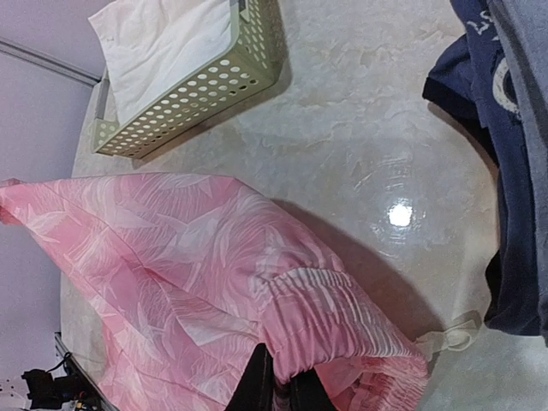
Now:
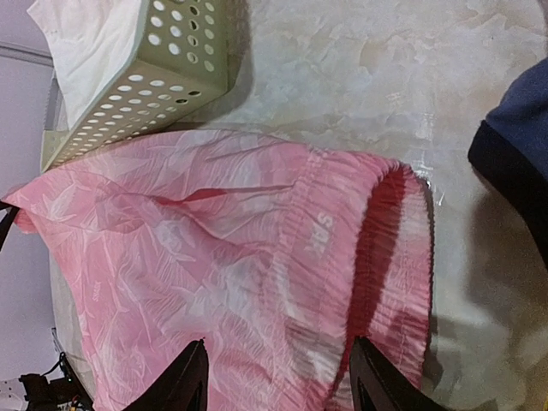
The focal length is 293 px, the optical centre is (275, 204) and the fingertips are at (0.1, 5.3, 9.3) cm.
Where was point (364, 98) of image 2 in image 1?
[364, 80]
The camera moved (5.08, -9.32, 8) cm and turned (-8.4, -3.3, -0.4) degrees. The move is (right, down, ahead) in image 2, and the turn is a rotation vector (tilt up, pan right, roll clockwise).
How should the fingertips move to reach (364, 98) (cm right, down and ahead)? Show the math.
Same point in image 1: (364, 80)
Lens distortion: too large to triangulate
Depth by eye ≈ 14.5 cm
Right of the camera ≈ 4.8 cm
Down from the camera ≈ -5.7 cm
Offset = (right, down, depth) - fingertips = (4.8, -5.7, 14.5) - (0.1, 5.3, 9.3) = (4.7, -11.0, 5.2) cm
Is that point where the fingertips would close? no
